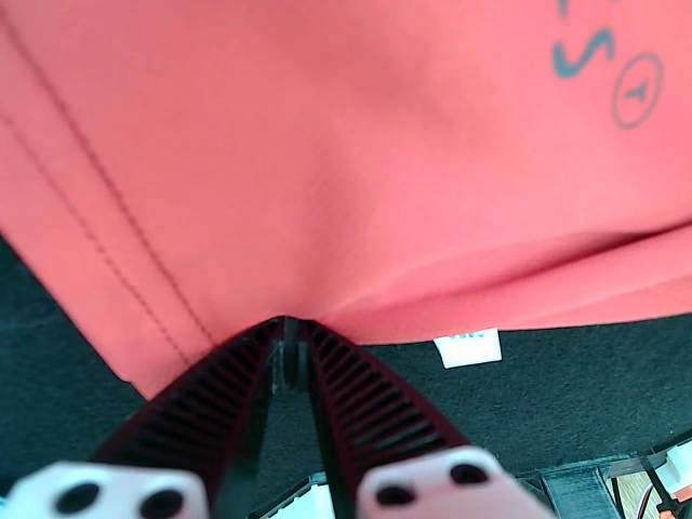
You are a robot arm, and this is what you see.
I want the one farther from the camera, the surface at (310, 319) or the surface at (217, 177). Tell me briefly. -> The surface at (310, 319) lies farther out.
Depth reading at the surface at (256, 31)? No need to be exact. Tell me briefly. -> 0.07 m from the camera.
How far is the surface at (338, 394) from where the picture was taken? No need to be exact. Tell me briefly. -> Somewhere near 0.10 m.
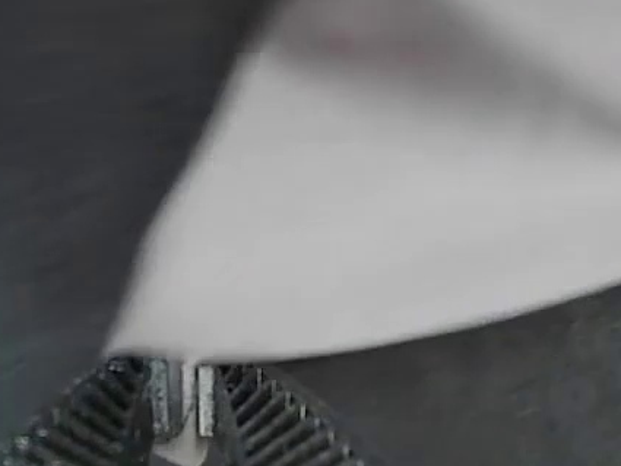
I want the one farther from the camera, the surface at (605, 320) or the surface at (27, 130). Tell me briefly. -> The surface at (605, 320) lies farther out.
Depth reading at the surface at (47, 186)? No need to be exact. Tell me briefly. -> 0.14 m from the camera.
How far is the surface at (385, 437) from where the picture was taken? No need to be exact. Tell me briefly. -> Somewhere near 0.16 m.
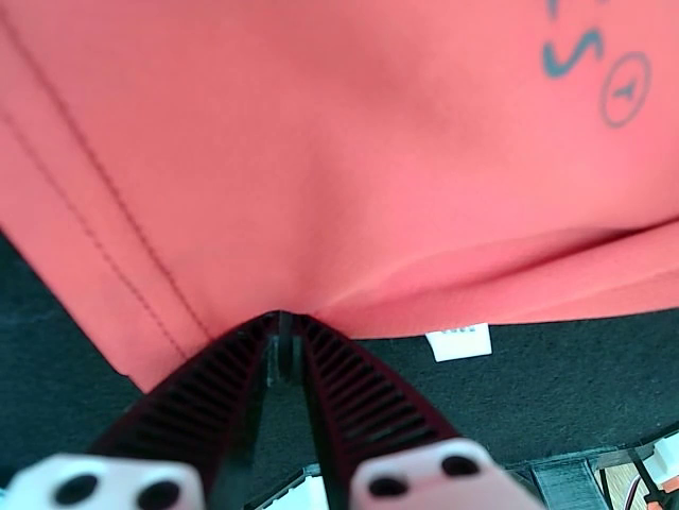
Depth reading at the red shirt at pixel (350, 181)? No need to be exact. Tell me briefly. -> 0.10 m from the camera.
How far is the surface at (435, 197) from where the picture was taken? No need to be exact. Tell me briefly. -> Somewhere near 0.11 m.
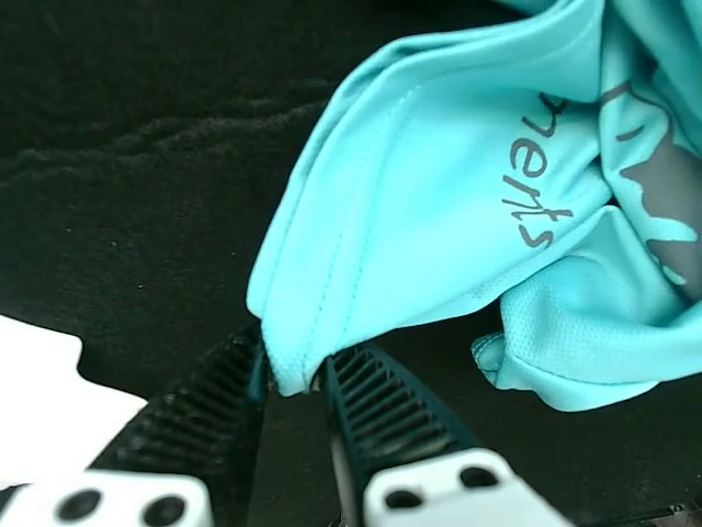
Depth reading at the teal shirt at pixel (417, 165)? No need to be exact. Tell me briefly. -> 0.14 m from the camera.
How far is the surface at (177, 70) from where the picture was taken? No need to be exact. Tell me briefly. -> Somewhere near 0.15 m.
